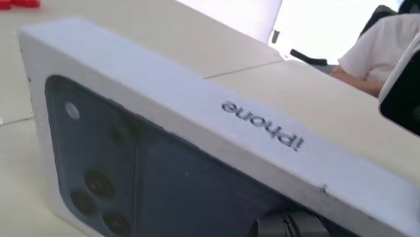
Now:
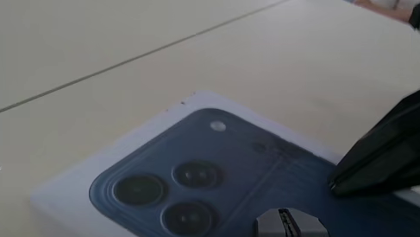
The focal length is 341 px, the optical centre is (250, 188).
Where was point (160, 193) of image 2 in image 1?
moved
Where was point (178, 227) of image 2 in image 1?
moved
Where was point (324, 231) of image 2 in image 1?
on the gripper
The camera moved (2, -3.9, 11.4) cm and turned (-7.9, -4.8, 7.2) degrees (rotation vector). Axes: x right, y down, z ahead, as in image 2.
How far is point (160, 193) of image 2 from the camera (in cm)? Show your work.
Same point in image 1: it moved, so can't triangulate
Depth ≈ 12.0 cm
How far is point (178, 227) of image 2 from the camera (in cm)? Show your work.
Same point in image 1: it moved, so can't triangulate
Depth ≈ 11.0 cm
